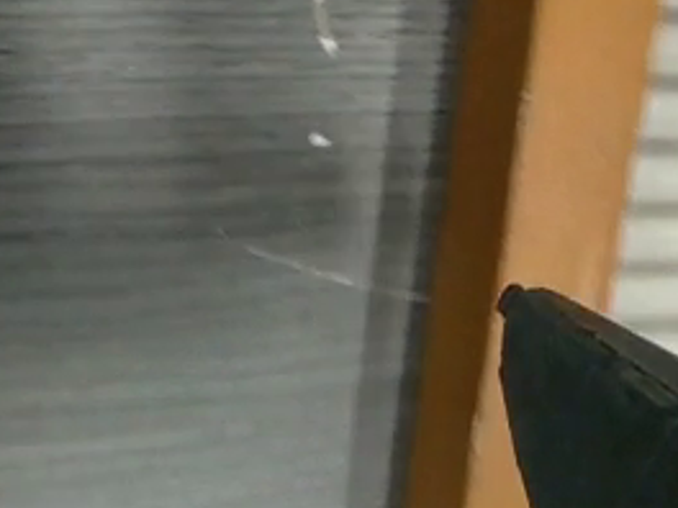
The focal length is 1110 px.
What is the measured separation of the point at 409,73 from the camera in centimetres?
17.0

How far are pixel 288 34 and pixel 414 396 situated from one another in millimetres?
65

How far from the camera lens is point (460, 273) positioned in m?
0.178

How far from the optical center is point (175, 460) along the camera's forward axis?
176mm

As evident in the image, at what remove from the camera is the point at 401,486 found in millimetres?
194

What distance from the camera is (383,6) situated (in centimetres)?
16.5

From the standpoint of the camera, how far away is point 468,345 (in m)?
0.178

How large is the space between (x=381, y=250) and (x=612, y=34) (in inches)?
1.85

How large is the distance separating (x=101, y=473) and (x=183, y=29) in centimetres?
7.0

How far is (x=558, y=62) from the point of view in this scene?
0.163 m

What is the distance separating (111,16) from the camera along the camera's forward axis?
15.0 centimetres

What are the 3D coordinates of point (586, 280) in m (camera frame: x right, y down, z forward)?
(0.037, 0.004, 0.178)

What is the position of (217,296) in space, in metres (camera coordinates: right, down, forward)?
(-0.019, 0.006, 0.170)

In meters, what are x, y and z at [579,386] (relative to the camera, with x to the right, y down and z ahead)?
(0.026, 0.014, 0.128)

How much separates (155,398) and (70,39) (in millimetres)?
57

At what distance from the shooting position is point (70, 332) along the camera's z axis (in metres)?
0.162

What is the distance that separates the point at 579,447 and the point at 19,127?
0.083 meters
